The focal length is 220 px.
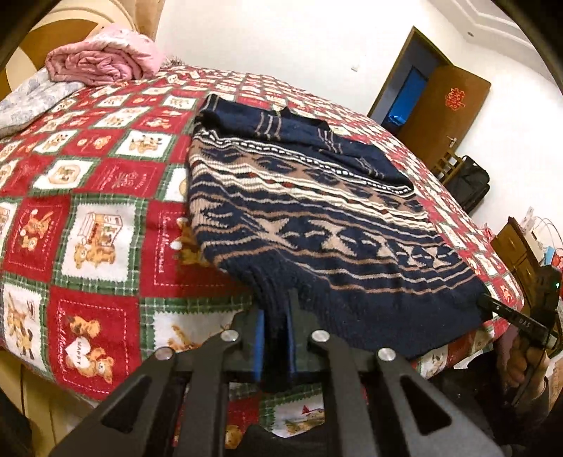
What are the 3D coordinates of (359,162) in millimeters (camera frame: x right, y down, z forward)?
(193, -176, 441)

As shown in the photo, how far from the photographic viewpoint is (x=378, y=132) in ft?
3.12

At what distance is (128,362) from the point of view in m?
0.11

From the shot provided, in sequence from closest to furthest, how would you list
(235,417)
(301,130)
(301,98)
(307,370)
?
1. (307,370)
2. (235,417)
3. (301,130)
4. (301,98)

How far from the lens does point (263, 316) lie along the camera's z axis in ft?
0.31

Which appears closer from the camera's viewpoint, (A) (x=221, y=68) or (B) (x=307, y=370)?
(B) (x=307, y=370)

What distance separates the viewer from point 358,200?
0.996ft

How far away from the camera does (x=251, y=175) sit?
0.24 metres

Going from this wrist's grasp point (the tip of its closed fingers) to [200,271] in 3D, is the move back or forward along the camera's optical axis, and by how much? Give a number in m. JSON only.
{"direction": "forward", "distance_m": 0.032}

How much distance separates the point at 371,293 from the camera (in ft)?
0.64

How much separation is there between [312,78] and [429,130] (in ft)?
5.51

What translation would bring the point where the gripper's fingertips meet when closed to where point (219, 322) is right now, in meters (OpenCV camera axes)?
(-0.041, 0.027, 0.018)

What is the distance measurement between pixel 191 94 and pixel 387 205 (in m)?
0.55

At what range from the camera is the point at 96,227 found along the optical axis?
0.472ft

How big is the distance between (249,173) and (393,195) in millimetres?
304

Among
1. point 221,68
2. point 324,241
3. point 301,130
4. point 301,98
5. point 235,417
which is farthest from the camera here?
point 221,68

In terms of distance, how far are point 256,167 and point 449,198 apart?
0.92 m

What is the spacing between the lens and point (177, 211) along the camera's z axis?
186mm

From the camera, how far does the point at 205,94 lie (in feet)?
1.55

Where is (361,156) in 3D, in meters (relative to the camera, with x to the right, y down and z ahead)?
(0.216, -0.209, 0.478)

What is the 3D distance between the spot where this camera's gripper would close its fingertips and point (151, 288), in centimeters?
9.5

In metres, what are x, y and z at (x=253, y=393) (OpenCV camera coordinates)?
(-0.016, 0.117, 0.132)

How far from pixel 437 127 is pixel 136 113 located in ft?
10.08

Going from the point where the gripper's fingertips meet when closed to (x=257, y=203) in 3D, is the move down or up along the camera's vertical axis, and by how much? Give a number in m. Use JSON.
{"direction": "up", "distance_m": 0.071}

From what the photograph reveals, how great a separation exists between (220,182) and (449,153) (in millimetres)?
2806

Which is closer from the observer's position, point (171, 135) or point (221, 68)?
point (171, 135)

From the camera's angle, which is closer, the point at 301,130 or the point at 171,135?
the point at 171,135
